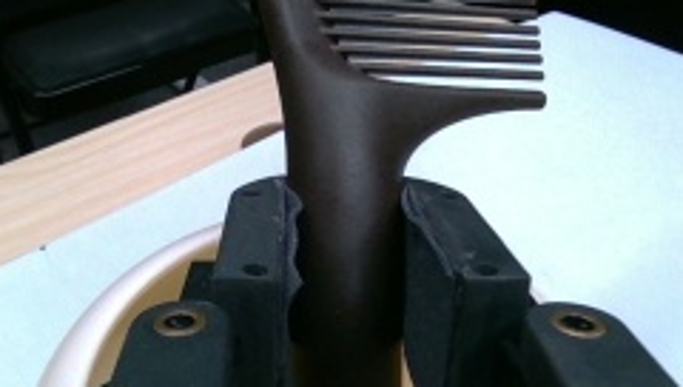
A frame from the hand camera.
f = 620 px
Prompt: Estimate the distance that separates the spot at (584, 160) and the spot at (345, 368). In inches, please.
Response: 10.4 in

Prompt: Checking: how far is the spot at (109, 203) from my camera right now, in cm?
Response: 30.8 cm

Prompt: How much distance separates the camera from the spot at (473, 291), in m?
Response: 0.080 m

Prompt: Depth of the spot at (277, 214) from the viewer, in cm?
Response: 9.7 cm

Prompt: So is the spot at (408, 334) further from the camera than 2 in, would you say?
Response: yes

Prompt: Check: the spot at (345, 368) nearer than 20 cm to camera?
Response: yes

